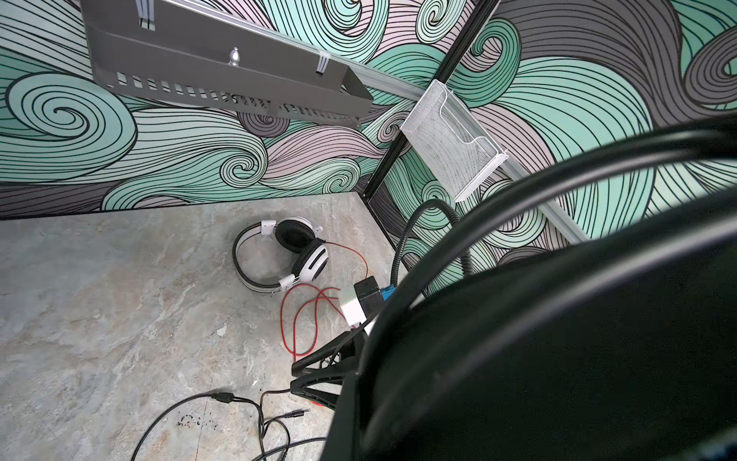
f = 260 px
From where this photo was taken, how far away is the surface at [381, 142]? Round it.
Answer: Maybe 87 cm.
From where this photo was taken, how far away is the surface at [496, 63]? Round it.
Answer: Maybe 65 cm.
From where this photo was taken, how far away is the surface at [311, 33]? Round it.
Answer: Maybe 51 cm.
From where this photo was taken, how far away is the surface at [598, 45]? Round it.
Answer: Maybe 52 cm.
From where this photo was taken, how far away is the surface at [267, 427]? Round it.
Answer: Maybe 45 cm.
From where this photo was taken, how far away is the surface at [495, 147]? Round it.
Answer: Maybe 59 cm.
From the camera, how far is the surface at [554, 138]? Round it.
Answer: The camera is 59 cm from the surface at [554, 138].
